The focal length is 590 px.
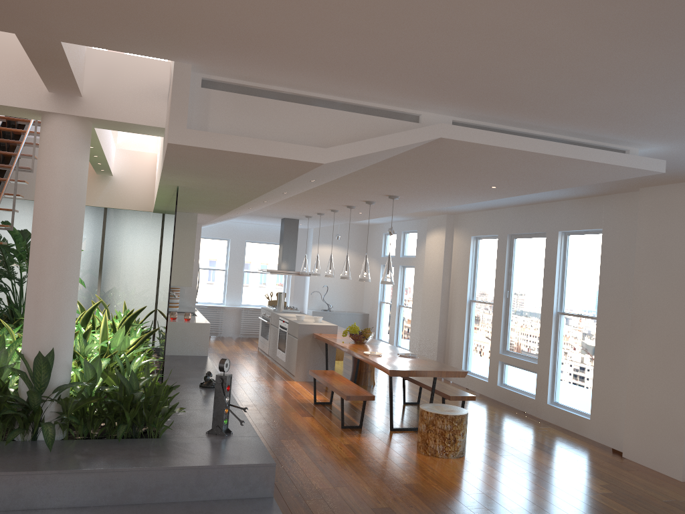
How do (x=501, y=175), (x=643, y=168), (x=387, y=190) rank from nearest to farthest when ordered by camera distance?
(x=643, y=168), (x=501, y=175), (x=387, y=190)

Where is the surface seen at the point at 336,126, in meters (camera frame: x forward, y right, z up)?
(3.60, -0.03, 0.79)

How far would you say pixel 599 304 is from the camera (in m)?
6.59

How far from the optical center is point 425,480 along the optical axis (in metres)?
4.84

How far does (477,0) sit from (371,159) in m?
1.95

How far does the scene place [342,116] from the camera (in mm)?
3615

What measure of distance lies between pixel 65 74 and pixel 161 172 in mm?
943

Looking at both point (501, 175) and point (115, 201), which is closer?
point (501, 175)

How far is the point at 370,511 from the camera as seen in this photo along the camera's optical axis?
412 centimetres

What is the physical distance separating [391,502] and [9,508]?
8.10 feet

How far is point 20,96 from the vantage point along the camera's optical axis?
394cm

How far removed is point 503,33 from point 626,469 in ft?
15.2

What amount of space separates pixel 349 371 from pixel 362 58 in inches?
291

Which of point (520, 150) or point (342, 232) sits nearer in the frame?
point (520, 150)

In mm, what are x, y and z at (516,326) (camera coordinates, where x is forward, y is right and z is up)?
(8128, 2378, -958)

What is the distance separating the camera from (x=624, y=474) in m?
5.39

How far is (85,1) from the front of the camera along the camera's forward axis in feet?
8.20

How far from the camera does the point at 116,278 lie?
8231 mm

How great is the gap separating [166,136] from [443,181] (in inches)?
106

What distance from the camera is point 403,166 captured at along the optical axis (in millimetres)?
4764

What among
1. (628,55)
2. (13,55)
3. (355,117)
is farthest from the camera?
(13,55)

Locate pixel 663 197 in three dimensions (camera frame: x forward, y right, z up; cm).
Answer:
(572, 309, 57)

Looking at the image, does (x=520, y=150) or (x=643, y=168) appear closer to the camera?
(x=520, y=150)
